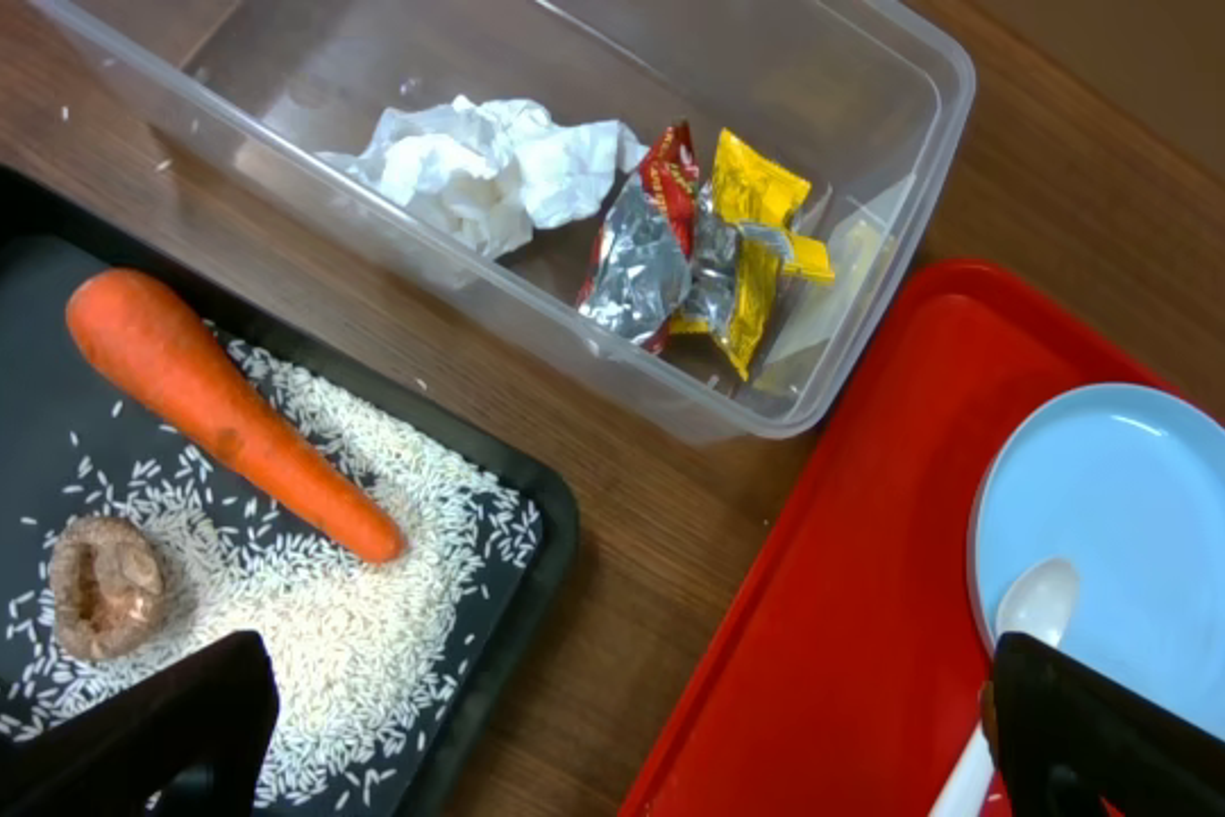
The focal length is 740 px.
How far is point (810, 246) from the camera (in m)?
0.30
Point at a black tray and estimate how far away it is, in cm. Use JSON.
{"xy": [12, 246], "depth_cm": 29.3}
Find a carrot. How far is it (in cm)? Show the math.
Position in the image: (144, 339)
Edge pixels: (82, 283), (386, 560)
Apparent size = sqrt((386 - 82)^2 + (560 - 283)^2) = 411 px
Real size ≈ 14.7 cm
Distance = focal length * real size / apparent size = 740 * 14.7 / 411 = 26.5 cm
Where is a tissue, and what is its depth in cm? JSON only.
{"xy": [491, 171], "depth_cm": 28.5}
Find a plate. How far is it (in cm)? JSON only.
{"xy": [1126, 489], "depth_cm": 37.5}
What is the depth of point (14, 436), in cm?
28.0
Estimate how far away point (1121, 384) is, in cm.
36.6
